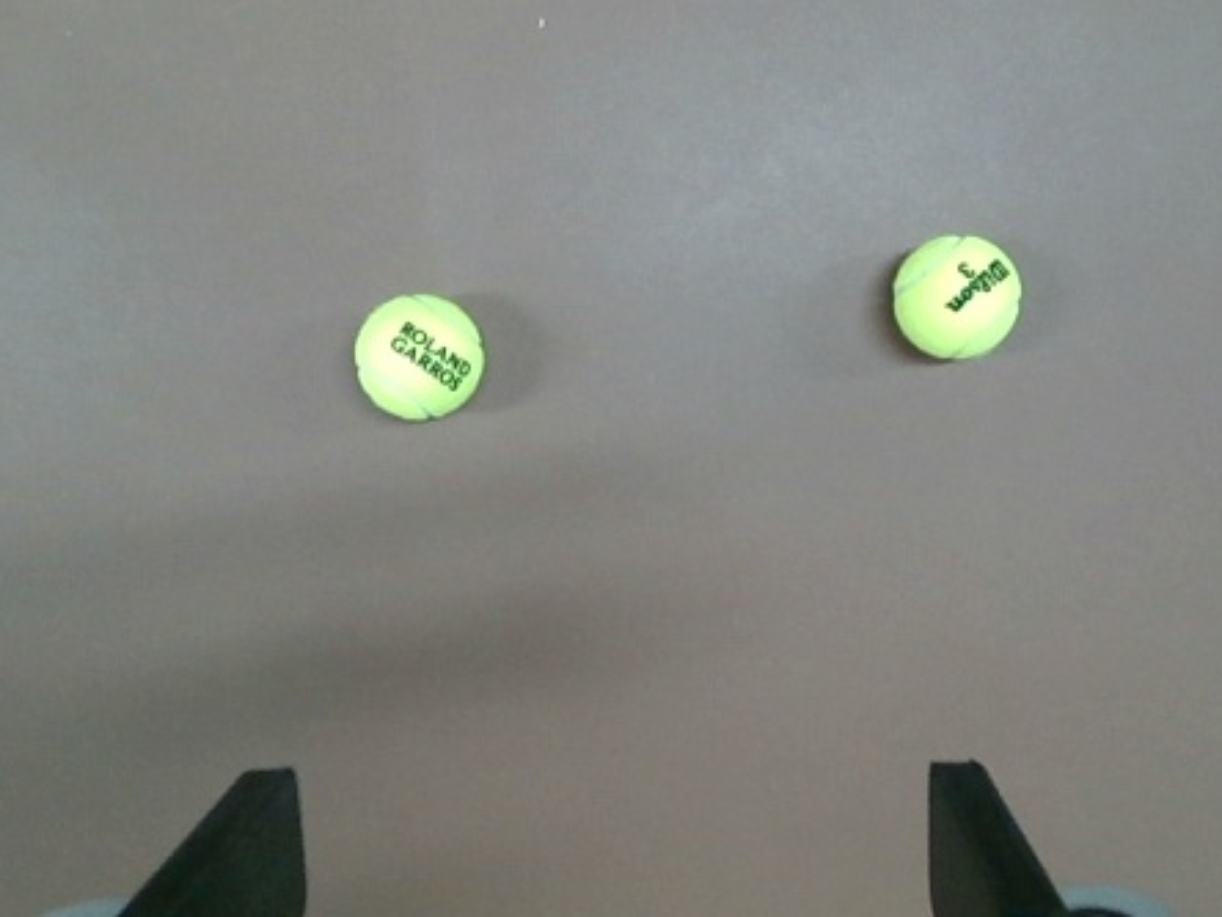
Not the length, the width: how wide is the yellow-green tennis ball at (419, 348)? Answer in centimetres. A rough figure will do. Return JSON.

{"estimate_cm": 7}

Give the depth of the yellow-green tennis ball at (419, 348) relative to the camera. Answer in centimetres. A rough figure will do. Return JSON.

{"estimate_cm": 55}

